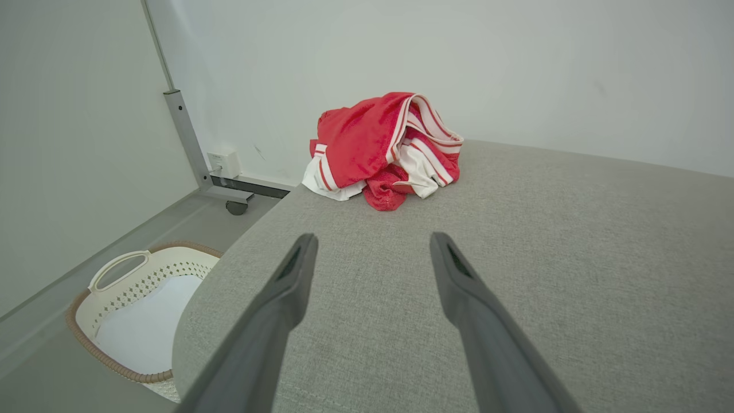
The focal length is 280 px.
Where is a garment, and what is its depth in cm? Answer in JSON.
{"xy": [386, 148], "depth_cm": 32.5}
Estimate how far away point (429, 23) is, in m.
0.601
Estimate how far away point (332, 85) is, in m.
0.754
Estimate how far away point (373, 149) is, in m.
0.325
